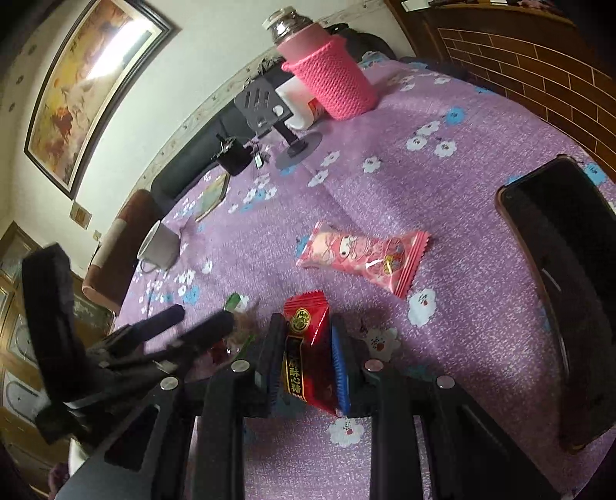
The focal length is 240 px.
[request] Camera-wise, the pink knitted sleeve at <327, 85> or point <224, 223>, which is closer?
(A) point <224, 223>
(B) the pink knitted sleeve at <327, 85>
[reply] (B)
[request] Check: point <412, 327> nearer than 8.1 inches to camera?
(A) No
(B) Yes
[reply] (B)
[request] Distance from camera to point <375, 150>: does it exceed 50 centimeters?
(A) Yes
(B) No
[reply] (B)
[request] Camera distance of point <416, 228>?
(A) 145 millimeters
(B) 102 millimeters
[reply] (A)
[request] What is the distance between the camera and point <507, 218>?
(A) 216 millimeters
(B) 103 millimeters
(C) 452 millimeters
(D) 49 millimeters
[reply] (B)
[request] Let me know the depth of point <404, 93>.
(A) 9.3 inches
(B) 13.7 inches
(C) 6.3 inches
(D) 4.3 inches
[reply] (A)
